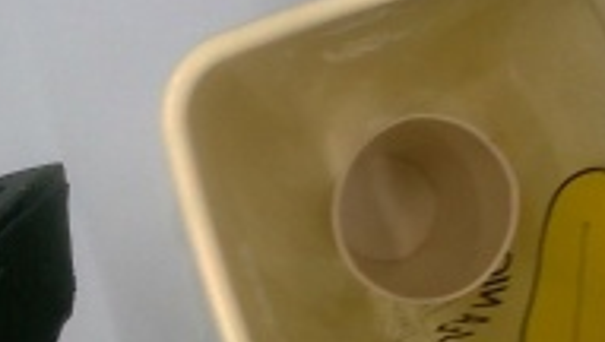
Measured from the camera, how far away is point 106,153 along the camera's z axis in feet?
1.15

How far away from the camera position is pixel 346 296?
1.053 ft

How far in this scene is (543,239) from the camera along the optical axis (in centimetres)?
29.1

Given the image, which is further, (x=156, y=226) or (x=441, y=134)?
(x=156, y=226)

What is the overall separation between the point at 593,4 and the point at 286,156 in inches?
5.43

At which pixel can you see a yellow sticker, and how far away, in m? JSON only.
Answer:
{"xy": [584, 302], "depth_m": 0.263}

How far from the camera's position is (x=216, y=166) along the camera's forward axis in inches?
9.00

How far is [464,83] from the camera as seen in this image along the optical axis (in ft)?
1.02

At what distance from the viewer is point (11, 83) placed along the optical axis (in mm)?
348

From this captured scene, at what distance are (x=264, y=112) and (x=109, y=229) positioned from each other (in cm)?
12.2

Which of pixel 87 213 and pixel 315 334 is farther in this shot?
pixel 87 213

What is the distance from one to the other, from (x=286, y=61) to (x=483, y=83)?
111 millimetres

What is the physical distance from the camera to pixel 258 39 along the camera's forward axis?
0.21 metres

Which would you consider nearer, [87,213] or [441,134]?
[441,134]

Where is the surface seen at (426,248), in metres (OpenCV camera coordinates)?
(0.061, 0.038, 0.342)

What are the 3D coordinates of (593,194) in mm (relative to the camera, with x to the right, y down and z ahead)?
(111, 9, 267)

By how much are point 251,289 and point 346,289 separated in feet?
0.35

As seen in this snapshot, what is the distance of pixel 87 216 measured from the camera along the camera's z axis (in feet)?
1.13
